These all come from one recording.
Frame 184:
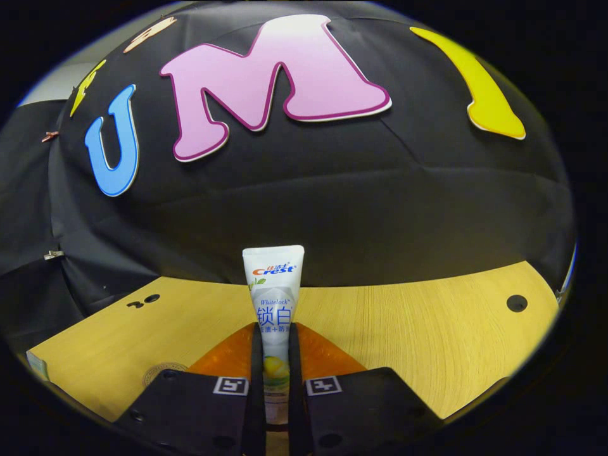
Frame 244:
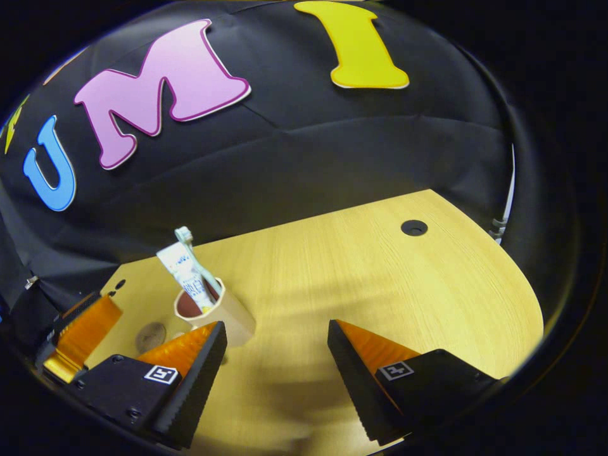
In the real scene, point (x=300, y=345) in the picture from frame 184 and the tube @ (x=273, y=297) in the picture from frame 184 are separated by 1.7 inches, point to point.
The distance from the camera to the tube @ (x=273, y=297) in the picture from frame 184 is 5.2 inches.
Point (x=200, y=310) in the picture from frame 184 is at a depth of 14.2 inches.
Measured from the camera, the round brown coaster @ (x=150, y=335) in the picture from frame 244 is 9.8 inches away.
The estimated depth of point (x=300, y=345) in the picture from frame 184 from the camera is 4.0 inches.
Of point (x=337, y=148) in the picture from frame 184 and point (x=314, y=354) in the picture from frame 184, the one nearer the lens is point (x=314, y=354) in the picture from frame 184.
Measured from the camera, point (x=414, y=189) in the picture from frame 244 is 17.3 inches away.
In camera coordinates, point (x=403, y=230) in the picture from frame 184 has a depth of 11.5 inches.
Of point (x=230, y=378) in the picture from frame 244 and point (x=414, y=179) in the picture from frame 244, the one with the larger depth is point (x=414, y=179) in the picture from frame 244.
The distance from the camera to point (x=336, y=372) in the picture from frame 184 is 2.9 inches.
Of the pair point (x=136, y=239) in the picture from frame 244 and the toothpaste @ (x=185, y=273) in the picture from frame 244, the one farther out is point (x=136, y=239) in the picture from frame 244.
